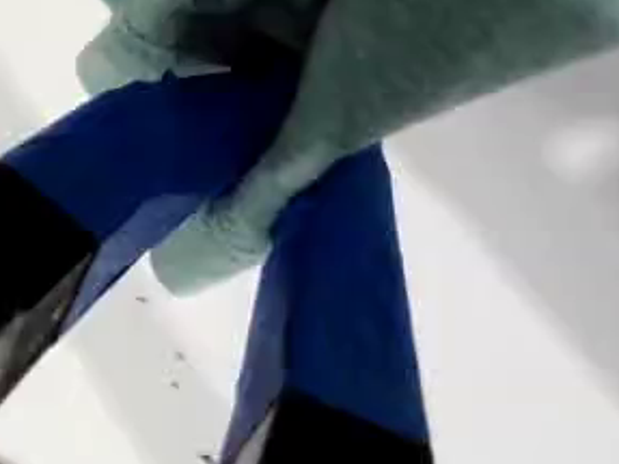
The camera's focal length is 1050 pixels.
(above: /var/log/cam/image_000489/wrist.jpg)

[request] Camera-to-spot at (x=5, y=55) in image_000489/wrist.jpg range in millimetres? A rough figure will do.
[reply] Roughly 191 mm from the viewpoint.
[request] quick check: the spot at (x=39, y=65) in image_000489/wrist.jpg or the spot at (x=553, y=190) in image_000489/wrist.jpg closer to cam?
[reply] The spot at (x=553, y=190) in image_000489/wrist.jpg is the nearer one.
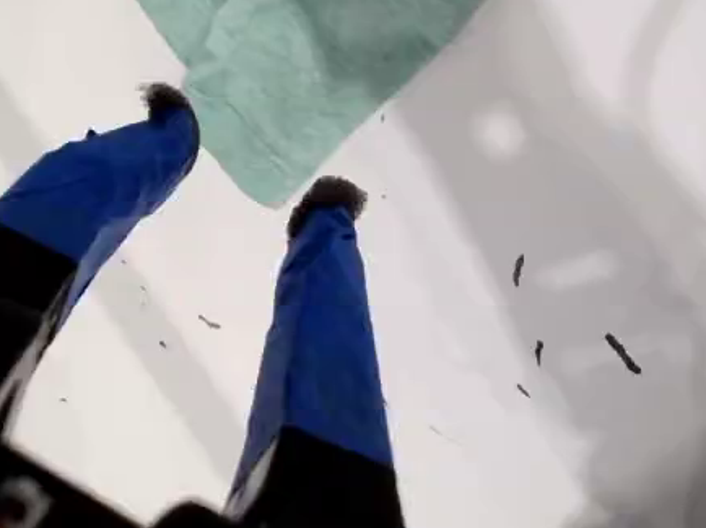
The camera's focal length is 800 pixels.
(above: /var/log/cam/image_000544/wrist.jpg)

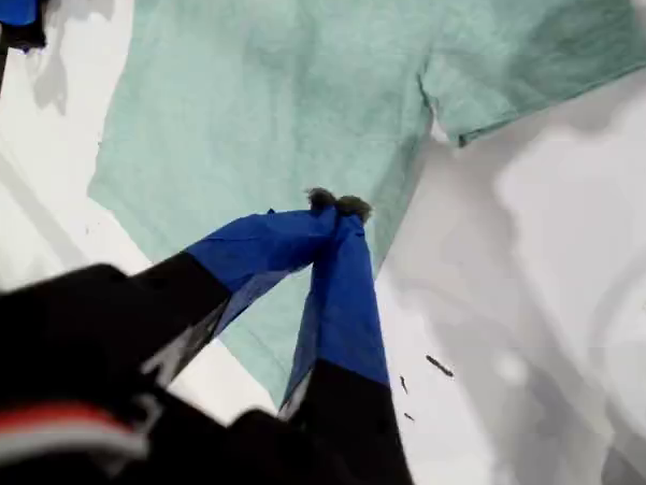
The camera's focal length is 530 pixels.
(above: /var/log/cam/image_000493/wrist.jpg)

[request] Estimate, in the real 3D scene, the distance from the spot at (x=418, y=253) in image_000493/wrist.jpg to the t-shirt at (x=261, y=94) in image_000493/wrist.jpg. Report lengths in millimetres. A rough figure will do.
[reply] About 144 mm apart.
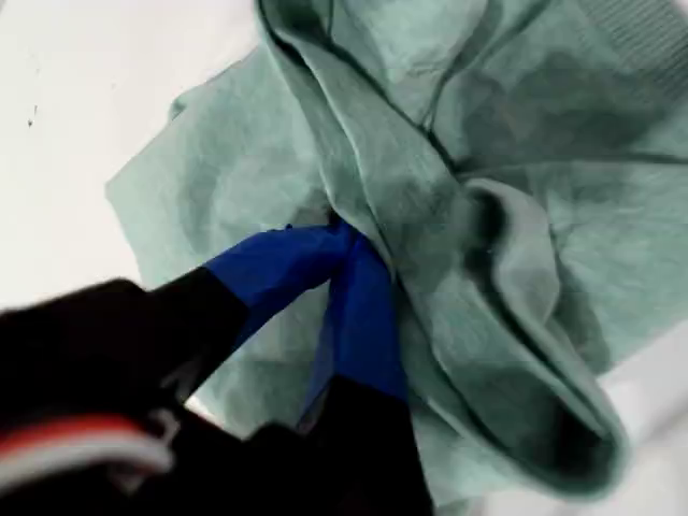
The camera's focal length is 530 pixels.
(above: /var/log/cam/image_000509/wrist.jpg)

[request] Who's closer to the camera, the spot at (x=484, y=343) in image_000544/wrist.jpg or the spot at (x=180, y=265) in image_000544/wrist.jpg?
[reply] The nearer one is the spot at (x=484, y=343) in image_000544/wrist.jpg.
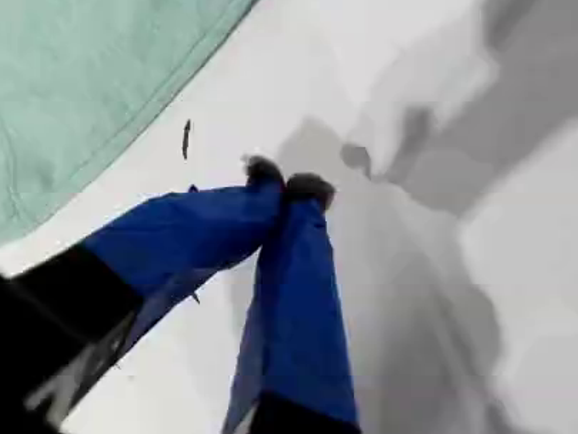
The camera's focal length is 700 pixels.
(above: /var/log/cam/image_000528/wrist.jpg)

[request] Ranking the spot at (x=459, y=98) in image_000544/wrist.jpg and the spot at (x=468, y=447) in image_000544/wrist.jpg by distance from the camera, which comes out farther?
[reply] The spot at (x=468, y=447) in image_000544/wrist.jpg lies farther out.
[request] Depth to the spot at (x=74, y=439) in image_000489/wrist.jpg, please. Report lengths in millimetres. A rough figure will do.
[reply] The spot at (x=74, y=439) in image_000489/wrist.jpg sits about 272 mm away.
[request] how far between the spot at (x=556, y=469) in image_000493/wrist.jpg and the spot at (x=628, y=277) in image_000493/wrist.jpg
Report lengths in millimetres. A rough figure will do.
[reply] Close to 100 mm.
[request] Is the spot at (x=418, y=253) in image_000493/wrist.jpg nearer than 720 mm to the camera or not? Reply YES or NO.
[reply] YES
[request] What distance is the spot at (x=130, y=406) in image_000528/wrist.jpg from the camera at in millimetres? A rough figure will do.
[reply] I'd say 238 mm.
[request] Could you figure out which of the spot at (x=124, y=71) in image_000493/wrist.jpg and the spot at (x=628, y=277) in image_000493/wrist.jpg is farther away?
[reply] I think the spot at (x=124, y=71) in image_000493/wrist.jpg.
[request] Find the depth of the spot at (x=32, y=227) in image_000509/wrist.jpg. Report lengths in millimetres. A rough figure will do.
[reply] Somewhere near 282 mm.
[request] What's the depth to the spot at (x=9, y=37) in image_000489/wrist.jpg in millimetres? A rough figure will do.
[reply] The spot at (x=9, y=37) in image_000489/wrist.jpg sits about 187 mm away.
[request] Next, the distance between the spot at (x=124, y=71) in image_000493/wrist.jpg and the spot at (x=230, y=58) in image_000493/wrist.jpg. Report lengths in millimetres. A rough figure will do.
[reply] 124 mm or so.
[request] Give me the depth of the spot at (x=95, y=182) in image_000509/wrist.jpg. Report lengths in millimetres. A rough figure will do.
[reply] About 258 mm.
